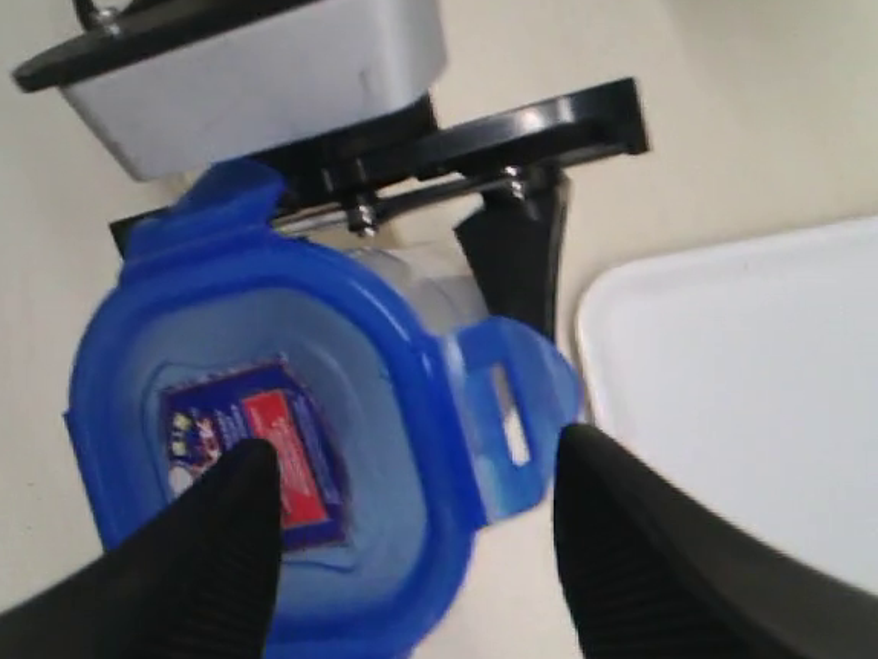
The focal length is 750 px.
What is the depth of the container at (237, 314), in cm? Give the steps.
Actual size ≈ 8.7 cm
Edge pixels: (120, 280), (468, 557)
Size in pixels = sqrt((468 - 120)^2 + (557 - 280)^2) = 445 px
Depth = focal length * actual size / size in pixels = 750 * 8.7 / 445 = 14.7 cm
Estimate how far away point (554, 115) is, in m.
0.154
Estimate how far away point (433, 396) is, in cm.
13.3
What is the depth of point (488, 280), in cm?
18.2
